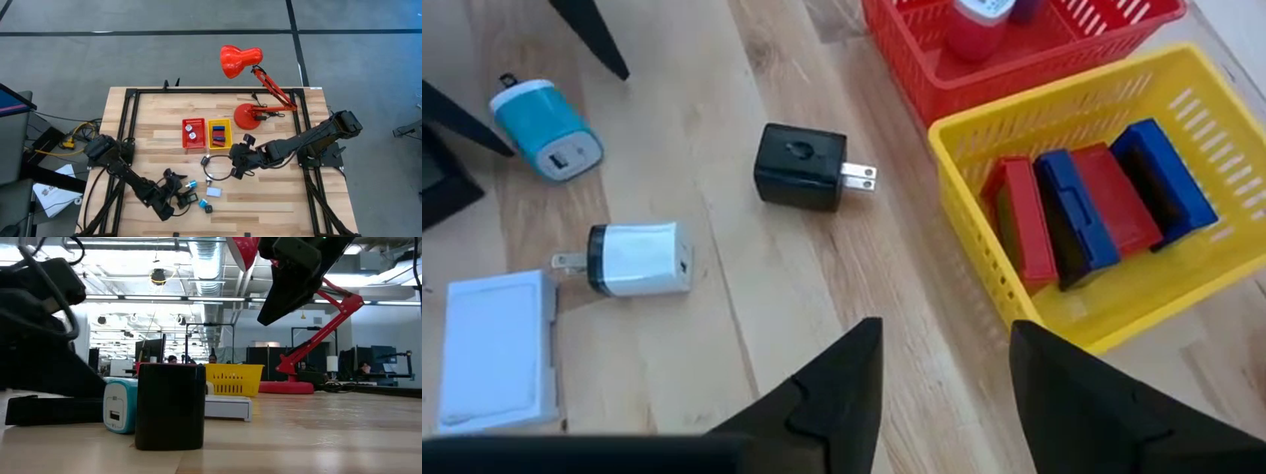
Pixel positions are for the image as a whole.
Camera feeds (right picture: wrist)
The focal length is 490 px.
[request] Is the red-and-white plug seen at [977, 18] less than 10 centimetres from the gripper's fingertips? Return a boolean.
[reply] false
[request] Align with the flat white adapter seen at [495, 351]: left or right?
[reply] left
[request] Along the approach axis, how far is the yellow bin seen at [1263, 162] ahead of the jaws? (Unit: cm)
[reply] ~13.3 centimetres
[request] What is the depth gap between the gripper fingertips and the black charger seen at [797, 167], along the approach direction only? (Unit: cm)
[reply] ~12.3 centimetres
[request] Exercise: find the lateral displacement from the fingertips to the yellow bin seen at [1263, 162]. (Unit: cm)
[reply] right by 15.9 centimetres
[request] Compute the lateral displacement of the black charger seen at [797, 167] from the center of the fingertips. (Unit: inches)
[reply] left by 2.3 inches
